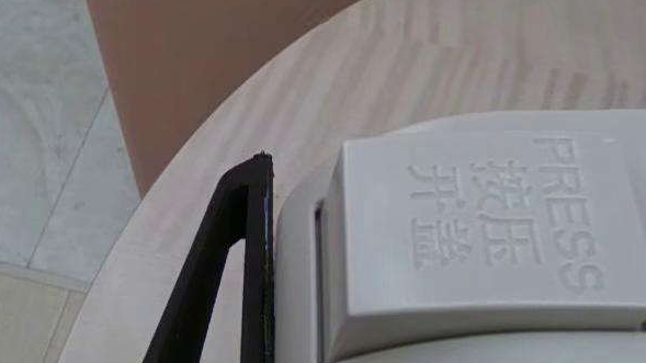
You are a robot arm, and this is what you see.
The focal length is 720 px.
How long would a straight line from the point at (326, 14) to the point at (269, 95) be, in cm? Close to 24.0 cm.
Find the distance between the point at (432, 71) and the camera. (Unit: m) Roughly 0.324 m from the viewpoint.
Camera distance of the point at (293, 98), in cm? About 30.8 cm from the camera.
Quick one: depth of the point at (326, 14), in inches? 20.9 in or so.
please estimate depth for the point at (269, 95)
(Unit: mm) 307 mm, roughly.
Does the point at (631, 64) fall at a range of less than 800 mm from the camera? yes
